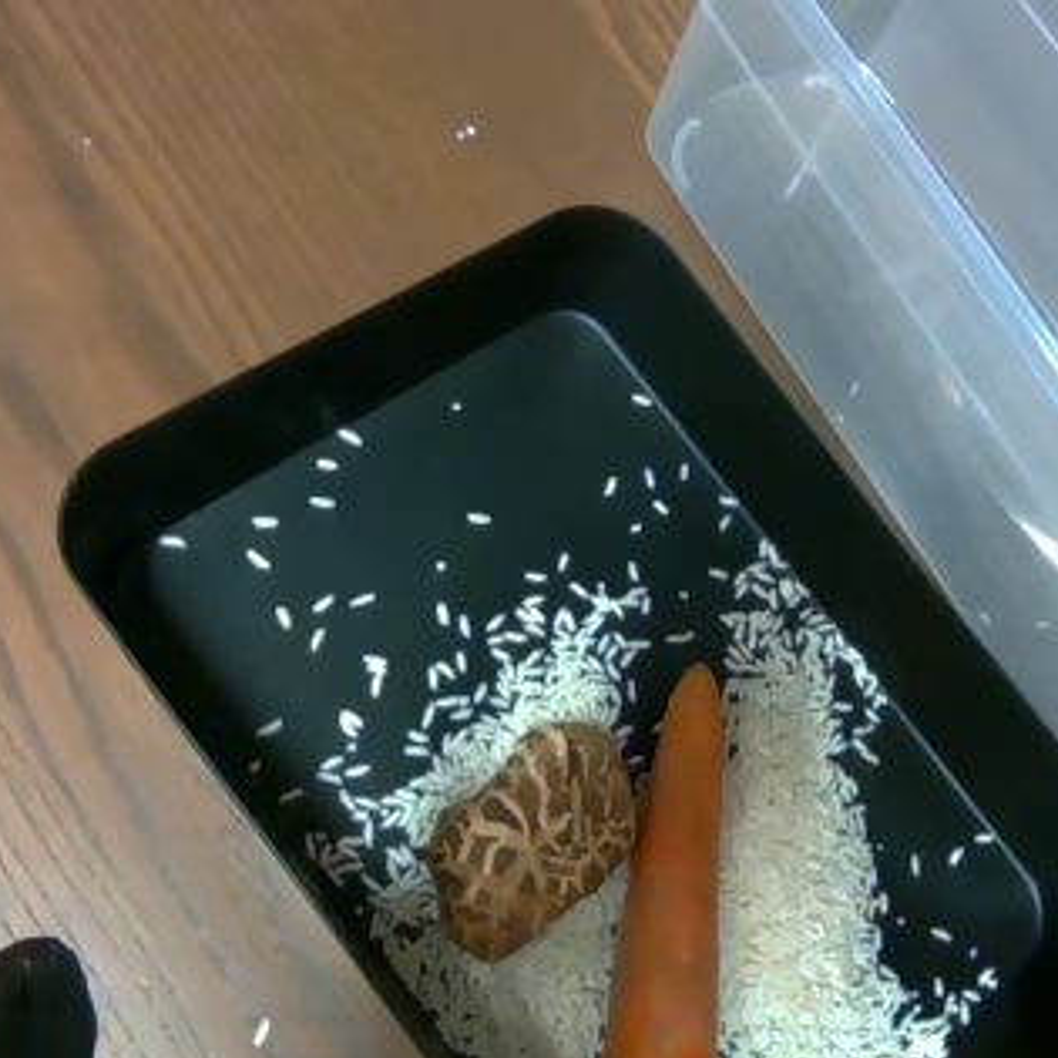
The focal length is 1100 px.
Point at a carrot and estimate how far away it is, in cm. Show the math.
Pixel: (663, 995)
Edge pixels: (623, 930), (716, 937)
Apparent size = √((716 − 623)² + (937 − 930)²) = 93 px
Actual size ≈ 2.4 cm
Distance from the camera = focal length × actual size / apparent size = 1100 × 2.4 / 93 = 28.4 cm
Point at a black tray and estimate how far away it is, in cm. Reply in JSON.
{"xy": [569, 324], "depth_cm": 34.7}
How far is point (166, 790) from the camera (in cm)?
27.6
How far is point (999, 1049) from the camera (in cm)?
31.8
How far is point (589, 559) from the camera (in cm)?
32.6
